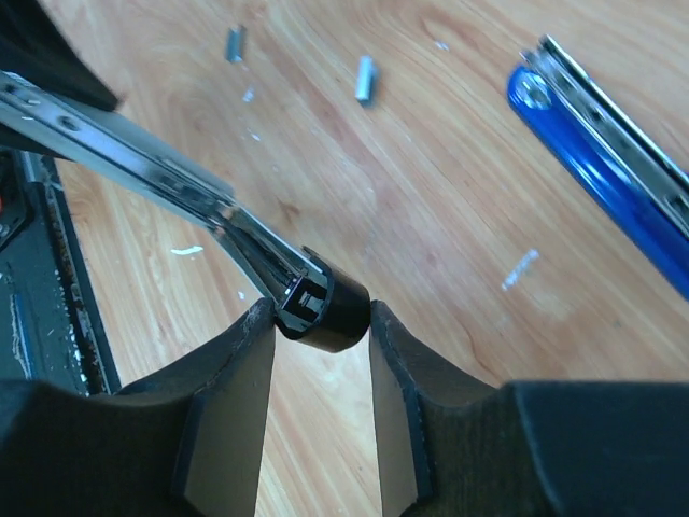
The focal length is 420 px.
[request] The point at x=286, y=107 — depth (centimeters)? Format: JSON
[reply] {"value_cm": 32.5}
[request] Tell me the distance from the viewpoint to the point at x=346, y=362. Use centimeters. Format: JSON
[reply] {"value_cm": 25.8}
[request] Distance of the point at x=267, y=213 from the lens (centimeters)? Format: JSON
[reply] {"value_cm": 31.1}
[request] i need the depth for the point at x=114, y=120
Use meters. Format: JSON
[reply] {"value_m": 0.226}
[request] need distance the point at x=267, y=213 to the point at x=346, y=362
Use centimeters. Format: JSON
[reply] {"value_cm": 12.4}
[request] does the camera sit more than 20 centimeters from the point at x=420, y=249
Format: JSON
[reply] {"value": true}
